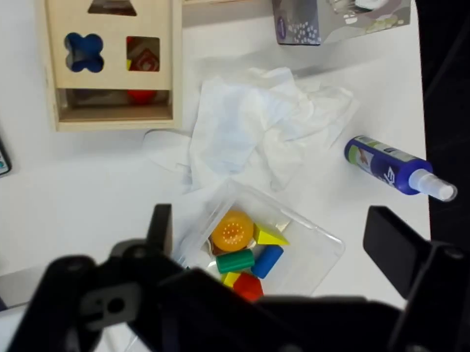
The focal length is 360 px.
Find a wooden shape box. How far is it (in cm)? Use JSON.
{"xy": [109, 110], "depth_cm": 42.5}
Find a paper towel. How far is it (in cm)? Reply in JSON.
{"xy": [251, 122], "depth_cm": 51.0}
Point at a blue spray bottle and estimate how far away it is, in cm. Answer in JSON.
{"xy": [393, 165], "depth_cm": 47.7}
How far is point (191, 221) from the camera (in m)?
0.598
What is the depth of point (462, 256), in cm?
11.4
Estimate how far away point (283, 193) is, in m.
0.610
